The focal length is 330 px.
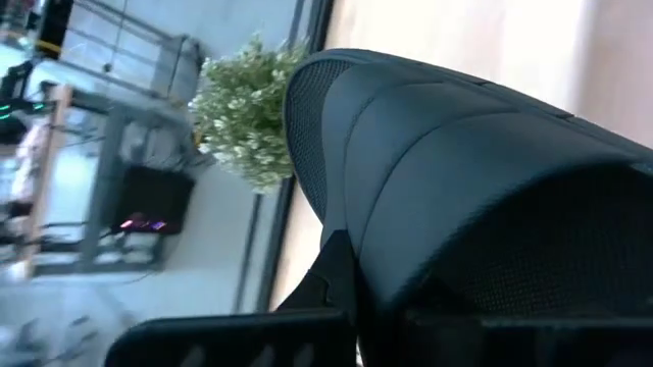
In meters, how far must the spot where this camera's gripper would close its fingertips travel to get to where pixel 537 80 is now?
0.193

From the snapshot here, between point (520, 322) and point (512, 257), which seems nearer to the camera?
point (520, 322)

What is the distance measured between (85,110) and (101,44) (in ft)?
1.940

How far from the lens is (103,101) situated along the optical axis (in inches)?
92.71

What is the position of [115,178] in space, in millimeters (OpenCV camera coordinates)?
(-1439, -53, 2210)

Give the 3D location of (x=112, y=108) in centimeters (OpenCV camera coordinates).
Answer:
(-157.0, -56.9, 237.4)

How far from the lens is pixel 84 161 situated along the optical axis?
7.603ft

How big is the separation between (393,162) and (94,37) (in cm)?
317.9

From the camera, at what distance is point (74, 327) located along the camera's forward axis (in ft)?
11.339

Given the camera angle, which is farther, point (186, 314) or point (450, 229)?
point (186, 314)

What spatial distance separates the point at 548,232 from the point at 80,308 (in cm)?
456.2

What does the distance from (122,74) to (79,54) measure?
287mm

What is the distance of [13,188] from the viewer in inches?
83.77

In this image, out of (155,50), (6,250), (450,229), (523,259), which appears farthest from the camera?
(155,50)

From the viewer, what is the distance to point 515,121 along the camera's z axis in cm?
7.6

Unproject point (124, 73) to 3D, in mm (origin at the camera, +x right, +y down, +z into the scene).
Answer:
(-1587, -879, 2543)

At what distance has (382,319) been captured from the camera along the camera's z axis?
0.071m

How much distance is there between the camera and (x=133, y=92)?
2.534 meters

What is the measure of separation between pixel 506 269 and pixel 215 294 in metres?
2.225

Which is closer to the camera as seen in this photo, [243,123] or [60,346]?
[243,123]

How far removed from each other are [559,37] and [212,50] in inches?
106.58

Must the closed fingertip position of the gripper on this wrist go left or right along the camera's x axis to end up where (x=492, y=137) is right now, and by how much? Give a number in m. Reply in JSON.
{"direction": "right", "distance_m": 0.025}

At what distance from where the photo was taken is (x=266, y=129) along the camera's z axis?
1.202 feet

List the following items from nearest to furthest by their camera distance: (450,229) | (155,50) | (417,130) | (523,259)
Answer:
(450,229), (417,130), (523,259), (155,50)

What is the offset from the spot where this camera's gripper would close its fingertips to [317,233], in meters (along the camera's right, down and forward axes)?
(-0.028, 0.055, 0.410)

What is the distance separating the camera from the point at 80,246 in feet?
7.129

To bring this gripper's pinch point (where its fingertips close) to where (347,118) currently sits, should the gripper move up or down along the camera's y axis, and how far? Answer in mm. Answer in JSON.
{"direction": "up", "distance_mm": 42}
